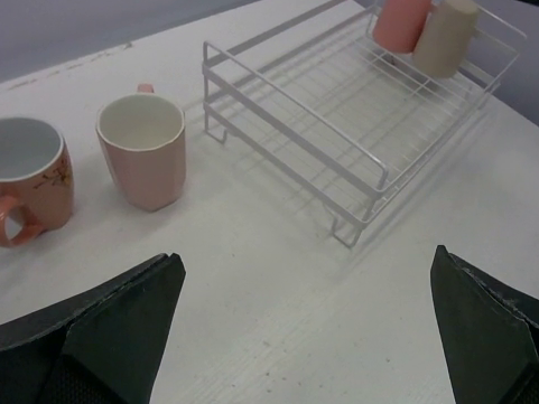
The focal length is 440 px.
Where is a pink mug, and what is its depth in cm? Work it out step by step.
Location: (140, 125)
Endpoints: (130, 95), (167, 204)
Span in the image = √((167 - 130)² + (204 - 95)²) = 115 px
True span ≈ 12.0 cm
Depth = focal length · true span / span in the image = 440 · 12.0 / 115 = 45.9 cm
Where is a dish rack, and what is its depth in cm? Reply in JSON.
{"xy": [338, 111], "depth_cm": 66.1}
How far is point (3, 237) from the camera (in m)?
0.37
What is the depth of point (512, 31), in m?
0.74
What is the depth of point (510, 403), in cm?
9.4
